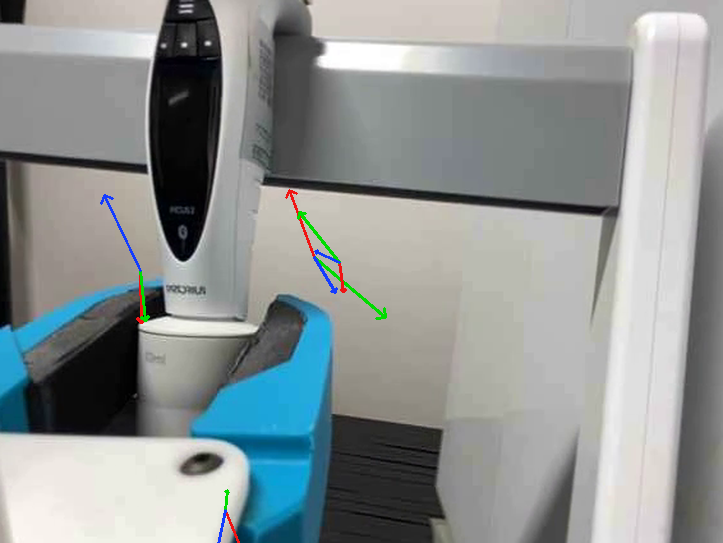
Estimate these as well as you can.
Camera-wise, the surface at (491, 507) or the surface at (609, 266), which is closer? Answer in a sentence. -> Of the surface at (491, 507) and the surface at (609, 266), the shallower in depth is the surface at (609, 266).
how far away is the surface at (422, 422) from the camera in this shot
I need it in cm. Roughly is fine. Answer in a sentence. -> From where the picture was taken, the surface at (422, 422) is about 78 centimetres away.
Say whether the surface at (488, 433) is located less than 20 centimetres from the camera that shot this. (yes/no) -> No.
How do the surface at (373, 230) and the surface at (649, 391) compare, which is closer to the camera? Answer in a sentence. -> Measured from the camera, the closer of the surface at (373, 230) and the surface at (649, 391) is the surface at (649, 391).
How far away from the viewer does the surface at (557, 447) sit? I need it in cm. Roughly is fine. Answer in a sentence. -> Measured from the camera, the surface at (557, 447) is 30 centimetres away.
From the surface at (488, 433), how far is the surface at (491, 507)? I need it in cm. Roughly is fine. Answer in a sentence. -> Measured point to point, the surface at (488, 433) and the surface at (491, 507) are 5 centimetres apart.
